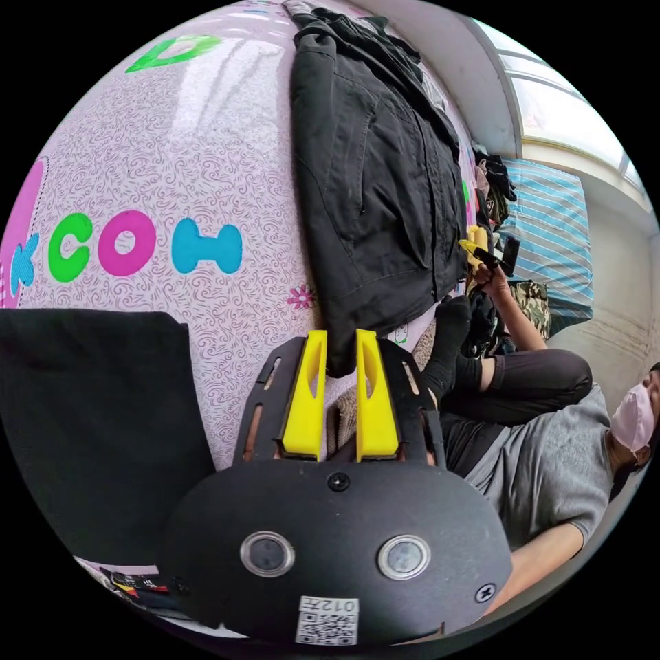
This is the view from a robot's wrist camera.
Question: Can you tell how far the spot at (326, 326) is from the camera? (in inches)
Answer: It's 6.8 inches away.

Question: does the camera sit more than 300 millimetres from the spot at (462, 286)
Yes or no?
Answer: yes

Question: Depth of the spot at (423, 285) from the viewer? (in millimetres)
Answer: Around 308 millimetres.

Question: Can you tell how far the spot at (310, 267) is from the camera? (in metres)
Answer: Maybe 0.158 metres.

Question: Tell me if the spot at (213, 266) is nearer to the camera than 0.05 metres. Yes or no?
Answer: no

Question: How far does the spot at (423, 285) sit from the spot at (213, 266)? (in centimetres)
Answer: ~31.2 centimetres

